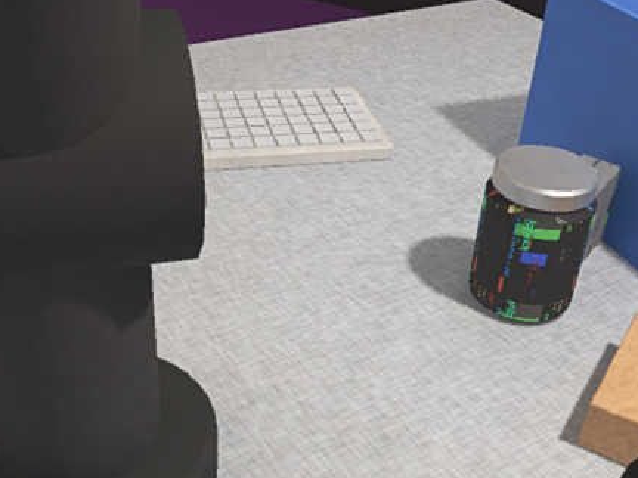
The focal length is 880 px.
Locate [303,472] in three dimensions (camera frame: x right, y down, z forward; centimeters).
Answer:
(-0.8, 12.5, 46.4)

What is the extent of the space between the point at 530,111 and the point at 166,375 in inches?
16.27

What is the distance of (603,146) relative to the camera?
25.99 inches

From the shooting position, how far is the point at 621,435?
1.548 ft

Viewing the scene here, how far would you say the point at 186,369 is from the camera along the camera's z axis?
528 mm

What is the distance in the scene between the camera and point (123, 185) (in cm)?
31.5

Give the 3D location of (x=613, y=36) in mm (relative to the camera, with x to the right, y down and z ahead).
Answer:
(214, -147, 630)

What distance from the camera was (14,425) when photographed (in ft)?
1.27

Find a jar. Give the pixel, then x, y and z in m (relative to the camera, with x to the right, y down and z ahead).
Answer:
(532, 232), at (0.133, -0.004, 0.541)

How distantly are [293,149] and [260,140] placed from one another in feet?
0.10

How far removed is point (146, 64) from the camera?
31.8 centimetres

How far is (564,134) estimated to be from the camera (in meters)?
0.70

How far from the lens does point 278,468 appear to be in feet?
1.53
